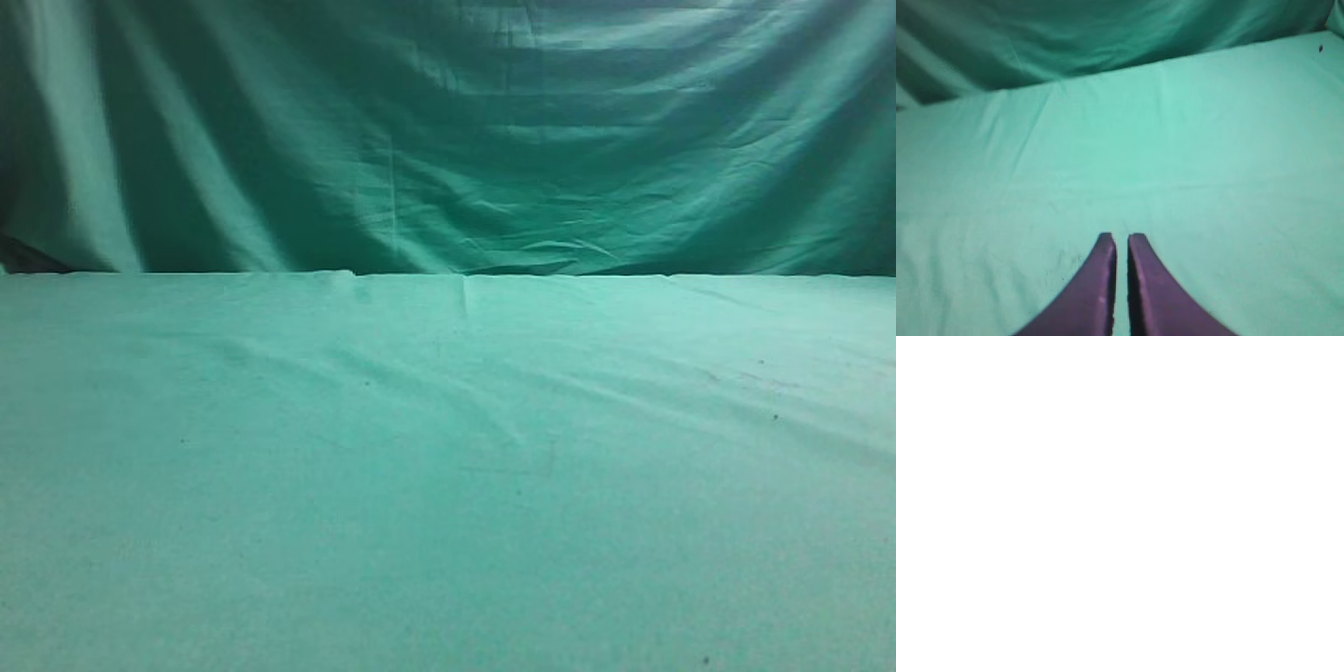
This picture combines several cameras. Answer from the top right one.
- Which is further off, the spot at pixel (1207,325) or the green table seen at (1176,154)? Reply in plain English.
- The farther one is the green table seen at (1176,154).
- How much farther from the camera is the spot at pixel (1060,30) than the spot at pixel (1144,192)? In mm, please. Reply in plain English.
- Around 278 mm, I think.
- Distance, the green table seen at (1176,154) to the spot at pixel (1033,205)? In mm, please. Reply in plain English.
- Estimated: 206 mm.
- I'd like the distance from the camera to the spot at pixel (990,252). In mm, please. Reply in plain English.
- The spot at pixel (990,252) sits about 421 mm away.
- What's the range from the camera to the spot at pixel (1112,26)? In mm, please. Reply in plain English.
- It's about 688 mm away.
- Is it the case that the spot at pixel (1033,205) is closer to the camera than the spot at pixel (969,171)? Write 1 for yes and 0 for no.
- 1
